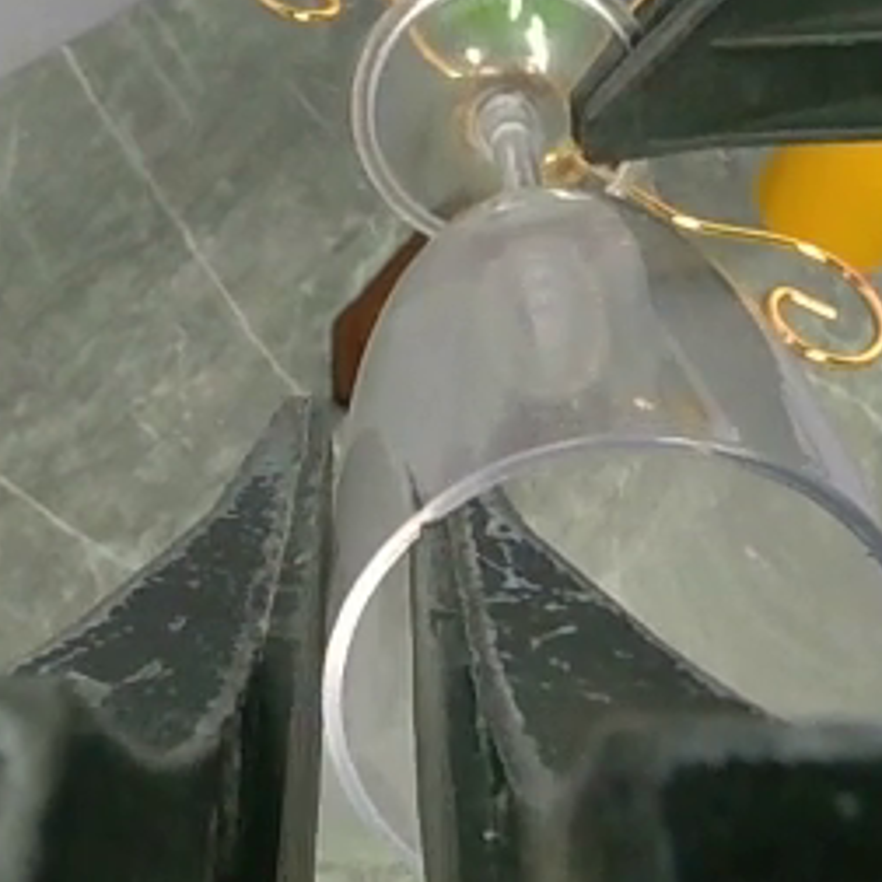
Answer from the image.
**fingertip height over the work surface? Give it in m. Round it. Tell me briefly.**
The tips are 0.46 metres up.

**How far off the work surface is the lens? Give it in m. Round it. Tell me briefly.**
The camera is at 0.59 metres.

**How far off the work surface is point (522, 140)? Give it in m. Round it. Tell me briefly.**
Its height is 0.38 metres.

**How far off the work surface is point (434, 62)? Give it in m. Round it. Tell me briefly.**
Its height is 0.39 metres.

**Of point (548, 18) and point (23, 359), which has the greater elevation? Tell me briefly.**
It's point (548, 18).

